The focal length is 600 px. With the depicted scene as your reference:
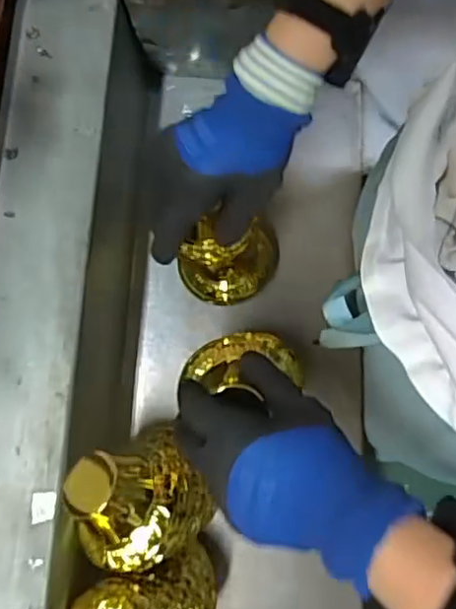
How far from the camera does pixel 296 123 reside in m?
0.439

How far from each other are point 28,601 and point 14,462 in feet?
0.332

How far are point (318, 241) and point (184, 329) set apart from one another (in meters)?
0.195

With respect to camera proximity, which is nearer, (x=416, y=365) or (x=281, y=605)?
(x=416, y=365)

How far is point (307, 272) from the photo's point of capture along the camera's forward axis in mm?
756

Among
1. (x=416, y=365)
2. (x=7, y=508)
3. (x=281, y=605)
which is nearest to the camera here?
(x=416, y=365)

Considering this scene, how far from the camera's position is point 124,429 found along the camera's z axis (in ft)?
2.323

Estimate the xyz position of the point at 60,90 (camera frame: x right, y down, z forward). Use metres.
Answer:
(-0.161, -0.206, 0.547)

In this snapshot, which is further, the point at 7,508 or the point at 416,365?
the point at 7,508

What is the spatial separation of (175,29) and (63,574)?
0.521m

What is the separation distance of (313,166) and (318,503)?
43.7 centimetres

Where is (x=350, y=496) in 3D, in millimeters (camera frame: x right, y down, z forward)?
(78, 117, 423)

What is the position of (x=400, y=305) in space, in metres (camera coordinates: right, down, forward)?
(0.119, -0.003, 0.430)

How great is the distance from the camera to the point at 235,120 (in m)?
0.437

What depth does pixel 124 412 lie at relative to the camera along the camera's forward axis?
71.1 cm

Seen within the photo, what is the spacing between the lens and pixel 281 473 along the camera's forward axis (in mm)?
429

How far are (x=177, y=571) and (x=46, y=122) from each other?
0.434m

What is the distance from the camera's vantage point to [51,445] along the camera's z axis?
52.5 cm

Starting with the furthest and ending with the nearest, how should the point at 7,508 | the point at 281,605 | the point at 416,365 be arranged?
the point at 281,605 → the point at 7,508 → the point at 416,365

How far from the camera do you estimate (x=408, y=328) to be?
1.403 ft

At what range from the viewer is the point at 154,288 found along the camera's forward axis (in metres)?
0.717

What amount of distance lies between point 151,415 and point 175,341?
8.4 centimetres
